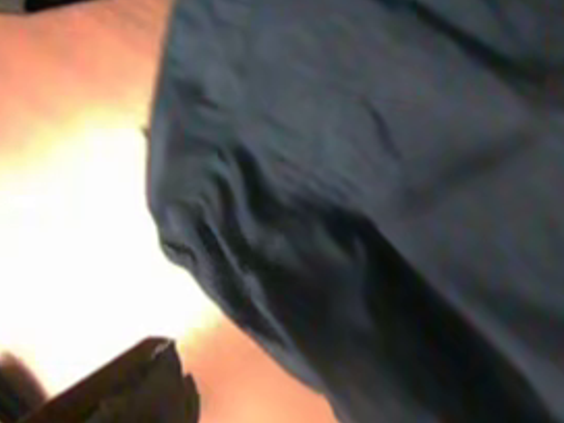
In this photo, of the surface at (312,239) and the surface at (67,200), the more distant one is the surface at (67,200).
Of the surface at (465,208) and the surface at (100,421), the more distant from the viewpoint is the surface at (465,208).
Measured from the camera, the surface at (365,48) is 13.4 inches away.
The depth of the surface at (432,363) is 13.2 inches.
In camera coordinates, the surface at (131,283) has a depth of 19.1 inches.
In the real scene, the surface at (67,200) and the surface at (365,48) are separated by 10.6 inches, point to point.
